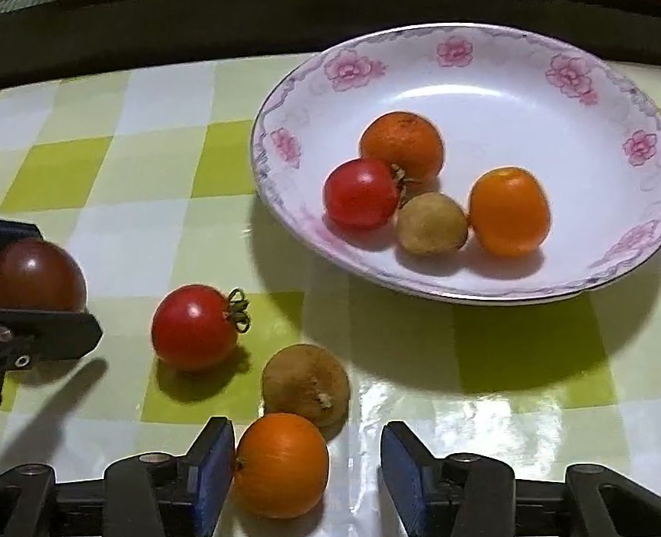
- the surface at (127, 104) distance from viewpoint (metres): 0.316
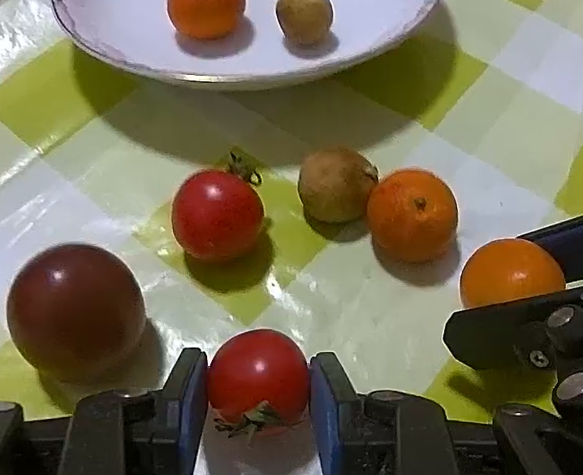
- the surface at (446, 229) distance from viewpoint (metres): 0.196
